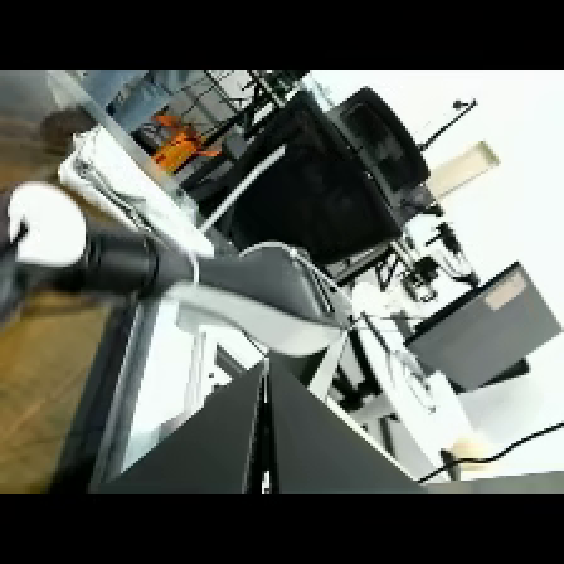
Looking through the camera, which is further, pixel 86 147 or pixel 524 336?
pixel 524 336

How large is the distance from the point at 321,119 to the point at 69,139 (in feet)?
3.002

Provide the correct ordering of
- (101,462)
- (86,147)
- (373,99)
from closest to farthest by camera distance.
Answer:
1. (101,462)
2. (86,147)
3. (373,99)

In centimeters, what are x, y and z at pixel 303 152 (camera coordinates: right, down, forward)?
(11.8, -40.7, 176.4)

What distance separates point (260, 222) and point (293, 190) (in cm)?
15.1

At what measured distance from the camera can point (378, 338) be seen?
1.979m

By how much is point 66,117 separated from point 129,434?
1.820 ft

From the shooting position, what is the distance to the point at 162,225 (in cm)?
103.0

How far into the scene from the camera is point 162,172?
120.2cm

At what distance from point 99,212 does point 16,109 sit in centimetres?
18.7

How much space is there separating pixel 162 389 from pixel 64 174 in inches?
13.47

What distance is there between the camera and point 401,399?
6.012 feet

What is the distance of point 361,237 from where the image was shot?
5.902 feet

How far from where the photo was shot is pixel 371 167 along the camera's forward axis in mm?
1728

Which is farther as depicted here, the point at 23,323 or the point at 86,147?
the point at 86,147

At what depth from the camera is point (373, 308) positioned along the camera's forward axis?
2.085 meters

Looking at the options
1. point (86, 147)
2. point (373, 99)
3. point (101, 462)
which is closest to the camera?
point (101, 462)

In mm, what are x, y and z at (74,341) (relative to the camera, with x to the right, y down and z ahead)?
(-227, 59, 728)

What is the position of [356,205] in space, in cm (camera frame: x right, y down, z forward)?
(27.2, -25.3, 176.7)

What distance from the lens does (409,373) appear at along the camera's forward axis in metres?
2.044

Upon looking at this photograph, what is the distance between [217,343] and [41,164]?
0.385m

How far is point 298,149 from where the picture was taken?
1.766 meters

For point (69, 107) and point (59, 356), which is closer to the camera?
point (59, 356)
